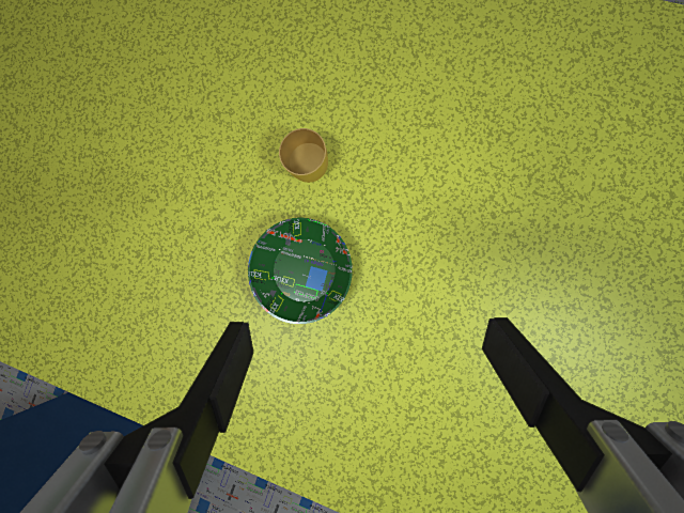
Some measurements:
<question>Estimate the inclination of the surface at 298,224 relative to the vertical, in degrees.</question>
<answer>38°</answer>
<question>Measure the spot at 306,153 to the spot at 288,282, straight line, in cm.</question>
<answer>18.9 centimeters</answer>
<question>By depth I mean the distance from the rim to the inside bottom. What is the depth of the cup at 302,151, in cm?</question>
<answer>3.7 centimeters</answer>
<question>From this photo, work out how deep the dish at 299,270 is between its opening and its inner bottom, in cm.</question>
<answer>3.0 centimeters</answer>
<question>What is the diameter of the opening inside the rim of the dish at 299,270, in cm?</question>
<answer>13.7 centimeters</answer>
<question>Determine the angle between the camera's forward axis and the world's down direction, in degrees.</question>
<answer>6°</answer>
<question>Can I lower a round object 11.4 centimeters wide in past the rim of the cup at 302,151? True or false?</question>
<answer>False</answer>
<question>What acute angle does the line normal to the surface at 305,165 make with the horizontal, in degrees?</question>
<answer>90°</answer>
